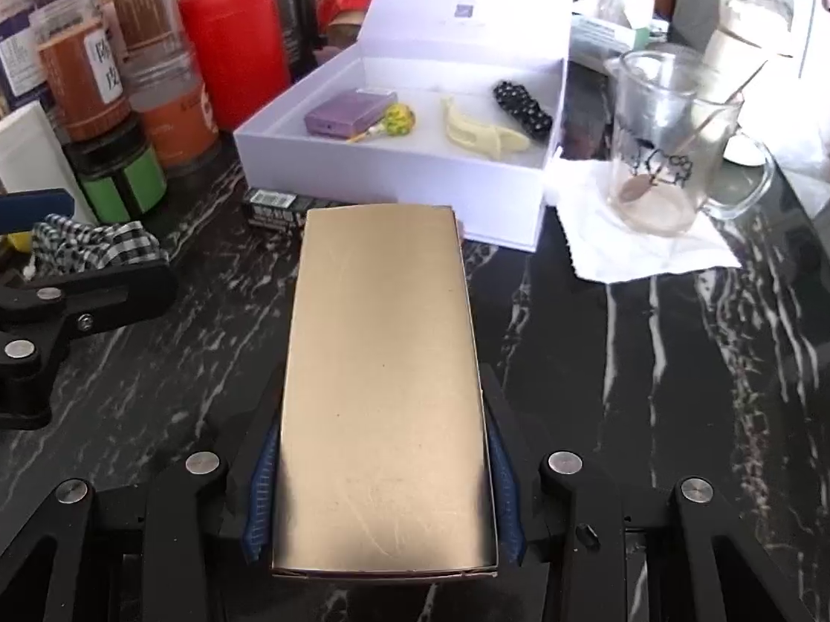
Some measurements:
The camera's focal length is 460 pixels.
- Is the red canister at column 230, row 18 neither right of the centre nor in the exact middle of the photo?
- Yes.
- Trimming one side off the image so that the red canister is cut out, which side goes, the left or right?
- Left.
